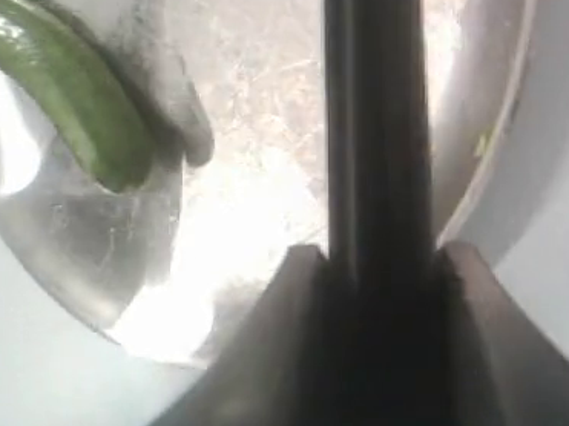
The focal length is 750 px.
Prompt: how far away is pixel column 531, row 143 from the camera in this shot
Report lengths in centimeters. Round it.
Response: Roughly 16 cm.

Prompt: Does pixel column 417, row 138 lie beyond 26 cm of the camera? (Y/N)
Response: N

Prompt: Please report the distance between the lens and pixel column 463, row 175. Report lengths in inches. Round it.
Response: 7 in.

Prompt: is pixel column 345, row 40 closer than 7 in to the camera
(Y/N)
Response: Y

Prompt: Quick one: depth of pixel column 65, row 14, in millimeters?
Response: Estimated at 265 mm.

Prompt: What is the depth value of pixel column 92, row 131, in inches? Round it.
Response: Roughly 9 in.

